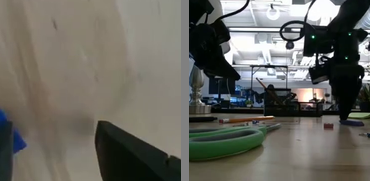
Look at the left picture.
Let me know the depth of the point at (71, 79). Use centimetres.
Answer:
Around 11.0 cm.
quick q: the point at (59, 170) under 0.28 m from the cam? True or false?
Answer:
true
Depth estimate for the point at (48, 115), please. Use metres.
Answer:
Roughly 0.113 m from the viewpoint.
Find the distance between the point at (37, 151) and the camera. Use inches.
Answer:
I'd estimate 4.6 in.
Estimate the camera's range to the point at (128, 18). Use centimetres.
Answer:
I'd say 10.5 cm.
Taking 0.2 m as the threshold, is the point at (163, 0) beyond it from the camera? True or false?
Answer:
false
